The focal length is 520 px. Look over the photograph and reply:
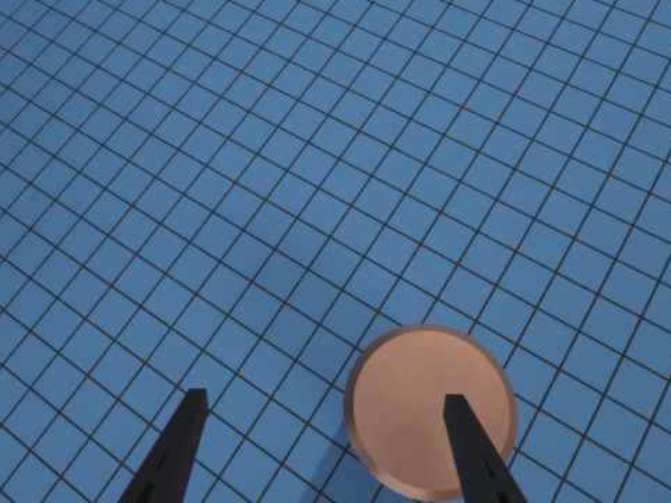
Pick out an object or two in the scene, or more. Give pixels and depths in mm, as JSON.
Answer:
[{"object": "can", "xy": [413, 403], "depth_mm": 199}]

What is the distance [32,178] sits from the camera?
38.6 cm

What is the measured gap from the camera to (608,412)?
30.8 cm

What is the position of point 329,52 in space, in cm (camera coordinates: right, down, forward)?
(-0.6, -15.8, 41.1)

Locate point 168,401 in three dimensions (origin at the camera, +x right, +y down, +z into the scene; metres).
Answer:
(-0.106, 0.095, 0.323)

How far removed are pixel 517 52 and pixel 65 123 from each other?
356 mm

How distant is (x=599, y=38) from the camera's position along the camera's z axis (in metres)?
0.400

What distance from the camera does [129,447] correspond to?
31.4cm

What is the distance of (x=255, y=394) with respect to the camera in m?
0.322

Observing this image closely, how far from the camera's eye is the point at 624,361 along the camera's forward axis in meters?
0.318

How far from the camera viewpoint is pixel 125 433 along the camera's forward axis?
0.317 meters

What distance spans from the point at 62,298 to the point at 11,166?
0.122m

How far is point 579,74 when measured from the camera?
39.0 cm

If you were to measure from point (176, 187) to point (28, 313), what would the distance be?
134mm

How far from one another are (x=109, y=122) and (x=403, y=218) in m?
0.241
